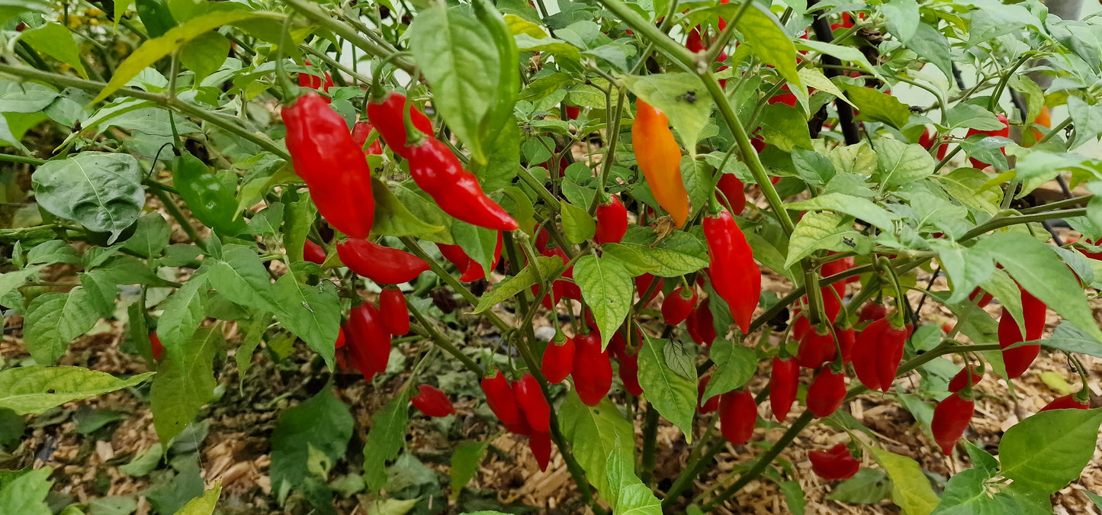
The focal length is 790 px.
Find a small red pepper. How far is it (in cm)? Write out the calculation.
Position in the image: (380, 262)
Edge pixels: (337, 250), (426, 270)
Size in pixels = √((426 - 337)² + (270 - 250)²) = 91 px
Real size ≈ 4.5 cm
Distance = focal length × real size / size in pixels = 790 × 4.5 / 91 = 39.1 cm
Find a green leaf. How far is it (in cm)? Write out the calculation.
Position in the image: (184, 384)
Edge pixels: (159, 437), (214, 326)
Size in pixels = √((214 - 159)² + (437 - 326)²) = 124 px
Real size ≈ 7.3 cm
Distance = focal length × real size / size in pixels = 790 × 7.3 / 124 = 46.5 cm
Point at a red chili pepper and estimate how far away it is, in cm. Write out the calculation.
Position in the image: (329, 165)
Edge pixels: (299, 97), (365, 237)
Size in pixels = √((365 - 299)² + (237 - 97)²) = 155 px
Real size ≈ 5.4 cm
Distance = focal length × real size / size in pixels = 790 × 5.4 / 155 = 27.5 cm
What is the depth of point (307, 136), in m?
0.271
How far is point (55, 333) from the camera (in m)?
0.407
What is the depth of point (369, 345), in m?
0.464
